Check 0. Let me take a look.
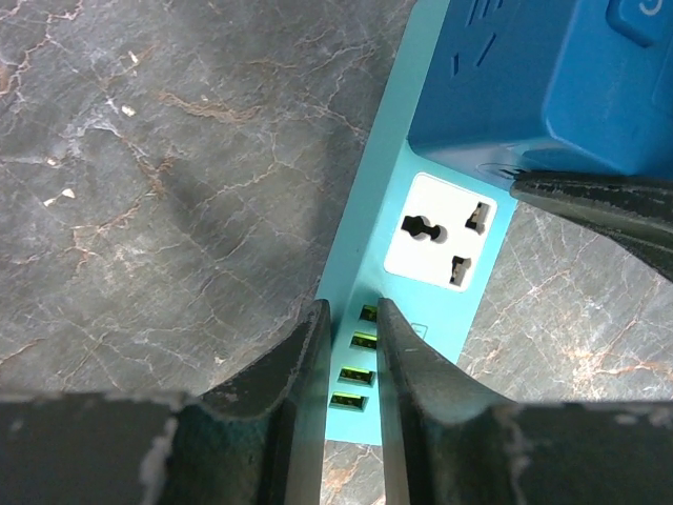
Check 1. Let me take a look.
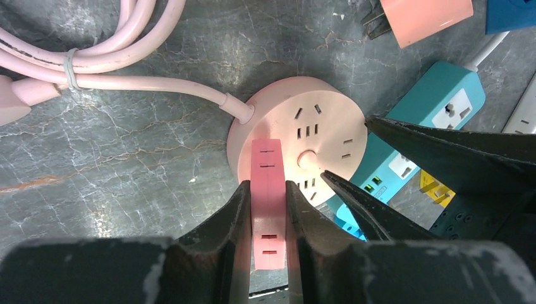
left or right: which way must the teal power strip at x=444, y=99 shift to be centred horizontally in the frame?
Left.
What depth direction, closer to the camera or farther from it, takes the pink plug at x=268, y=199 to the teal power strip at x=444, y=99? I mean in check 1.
Farther.
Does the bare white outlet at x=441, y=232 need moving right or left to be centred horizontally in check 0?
Left.
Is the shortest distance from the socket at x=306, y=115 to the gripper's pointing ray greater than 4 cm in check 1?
No.
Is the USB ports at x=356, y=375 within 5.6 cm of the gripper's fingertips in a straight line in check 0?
Yes.
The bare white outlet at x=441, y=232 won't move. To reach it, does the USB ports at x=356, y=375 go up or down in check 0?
Up.
